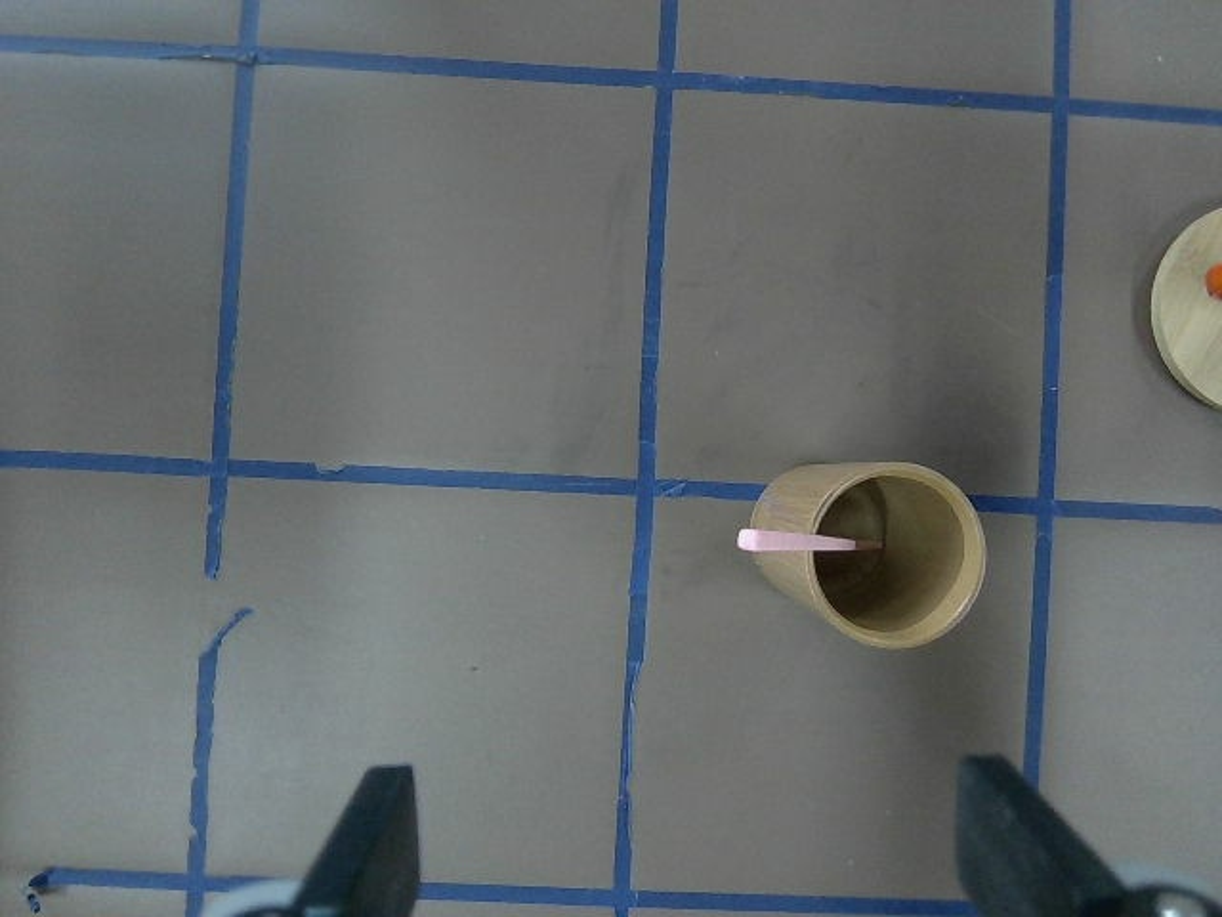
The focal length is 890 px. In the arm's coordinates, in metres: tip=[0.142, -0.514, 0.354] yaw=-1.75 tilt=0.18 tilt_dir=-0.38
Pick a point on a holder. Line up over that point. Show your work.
Holder: pixel (917, 570)
Where the gripper would land: (616, 600)
Error right in the picture ~ 0.152 m
Error up in the picture ~ 0.017 m
Picture right, in the arm's axes = (cos(yaw), sin(yaw)) = (cos(-1.75), sin(-1.75)) = (-0.178, -0.984)
Picture up, in the arm's axes = (-sin(yaw), cos(yaw)) = (0.984, -0.178)
Move = error right * picture right + error up * picture up = 0.152 * (-0.178, -0.984) + 0.017 * (0.984, -0.178) = (-0.010, -0.153) m
Goal = tip + move = (0.142, -0.514) + (-0.010, -0.153) = (0.132, -0.667) m
Distance to move = sqrt((-0.010)**2 + (-0.153)**2) = 0.153 m
Lined up before moving (within 0.02 m)? 0.153 >= 0.02, so no
